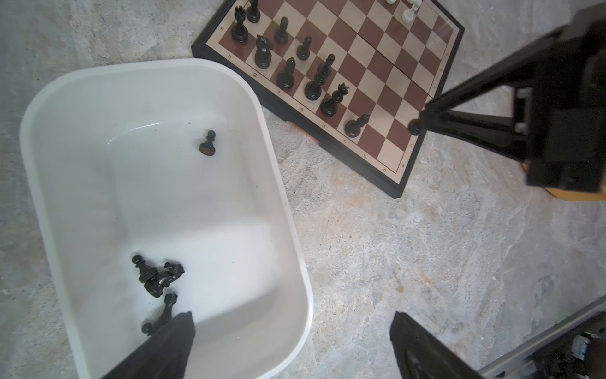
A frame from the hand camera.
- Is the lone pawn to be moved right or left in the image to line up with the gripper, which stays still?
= right
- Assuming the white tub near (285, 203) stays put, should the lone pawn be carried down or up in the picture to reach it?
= down
